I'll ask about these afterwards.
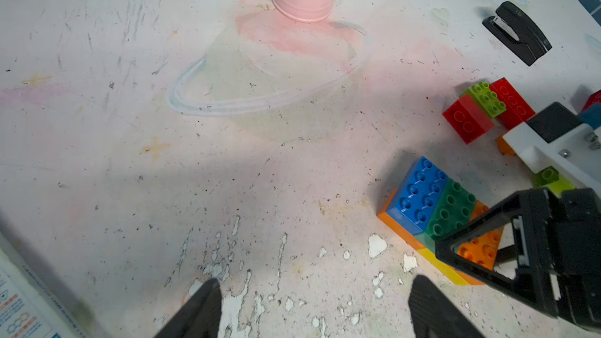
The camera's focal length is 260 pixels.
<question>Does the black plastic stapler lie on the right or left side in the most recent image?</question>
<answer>right</answer>
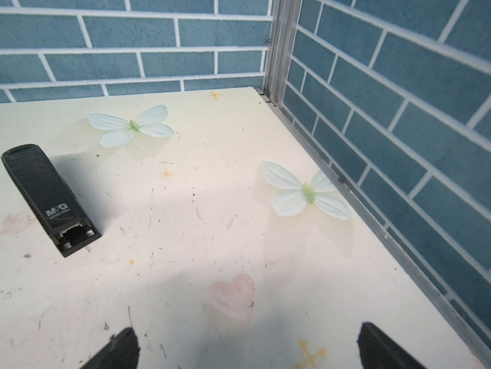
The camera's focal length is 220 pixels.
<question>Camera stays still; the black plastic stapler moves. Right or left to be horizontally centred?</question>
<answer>right</answer>
